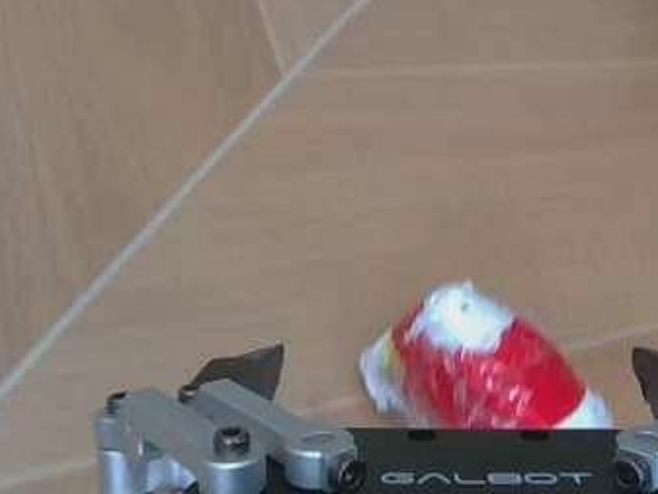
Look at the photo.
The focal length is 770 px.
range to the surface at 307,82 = 32.1 cm.
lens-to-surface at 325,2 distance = 35.0 cm.
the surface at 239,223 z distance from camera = 27.7 cm.
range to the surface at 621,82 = 37.1 cm.
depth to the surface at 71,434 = 22.9 cm.
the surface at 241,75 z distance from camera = 31.5 cm.
